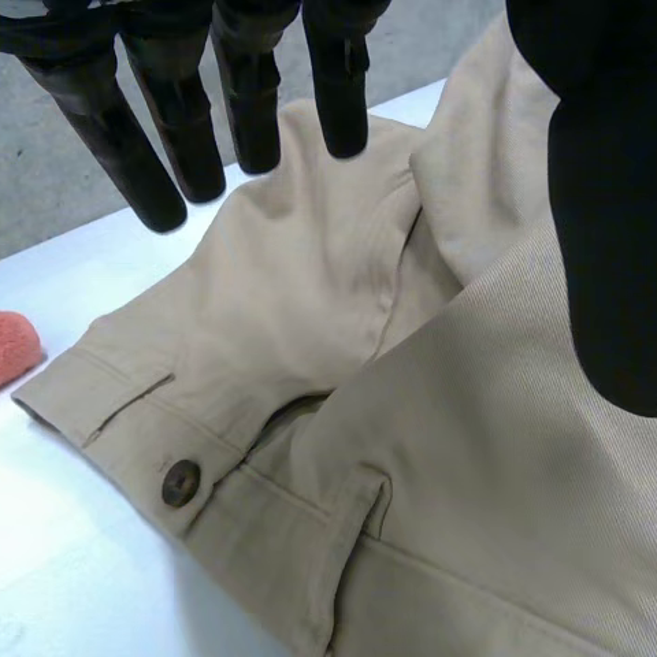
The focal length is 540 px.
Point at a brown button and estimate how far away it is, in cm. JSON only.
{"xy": [181, 482], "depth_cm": 23.3}
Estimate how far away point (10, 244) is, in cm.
63.7
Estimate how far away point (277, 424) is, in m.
0.251
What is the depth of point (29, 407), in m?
0.298
